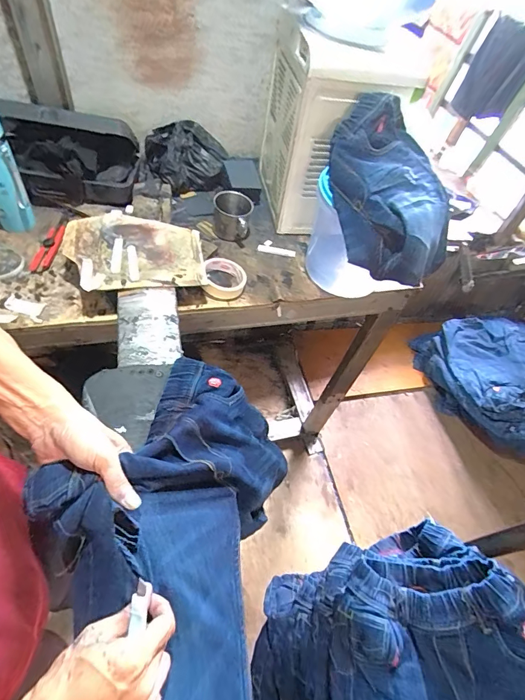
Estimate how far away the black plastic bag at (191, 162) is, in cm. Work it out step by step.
Edges: (145, 157), (228, 157)
Actual span ≈ 19.4 cm
Span in the image = 228 − 145 = 83 px
Focal length ≈ 390 px
Depth = focal length × actual span ÷ span in the image = 390 × 19.4 ÷ 83 = 91.2 cm
